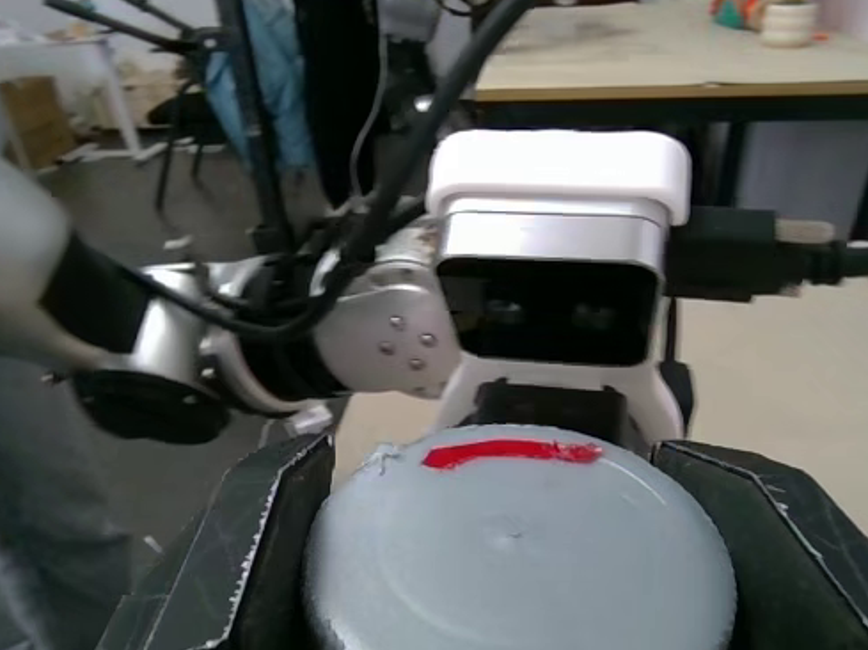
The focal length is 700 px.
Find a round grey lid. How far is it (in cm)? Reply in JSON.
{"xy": [522, 604], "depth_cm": 6.9}
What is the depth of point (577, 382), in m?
0.145
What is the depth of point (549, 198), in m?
0.119
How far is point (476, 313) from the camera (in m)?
0.132
